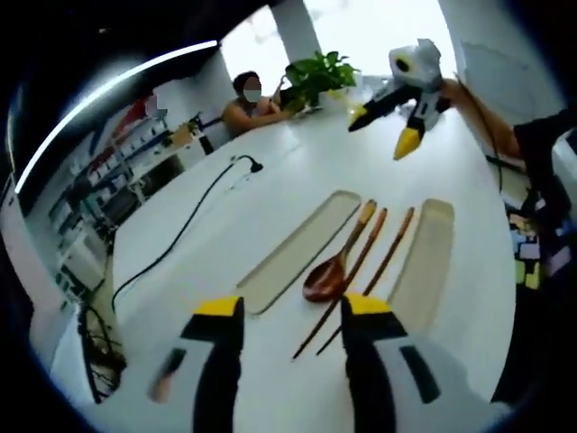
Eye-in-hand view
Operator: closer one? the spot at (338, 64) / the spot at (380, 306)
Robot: the spot at (380, 306)
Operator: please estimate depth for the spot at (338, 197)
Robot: 32.0 cm
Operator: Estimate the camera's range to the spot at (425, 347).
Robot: 10.7 cm
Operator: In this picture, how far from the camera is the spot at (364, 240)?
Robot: 23.3 cm
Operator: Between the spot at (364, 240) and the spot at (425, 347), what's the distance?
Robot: 15.7 cm
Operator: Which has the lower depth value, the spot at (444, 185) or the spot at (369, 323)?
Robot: the spot at (369, 323)
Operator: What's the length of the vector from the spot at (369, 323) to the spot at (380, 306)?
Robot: 1.6 cm
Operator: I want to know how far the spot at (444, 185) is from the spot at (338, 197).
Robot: 20.4 cm
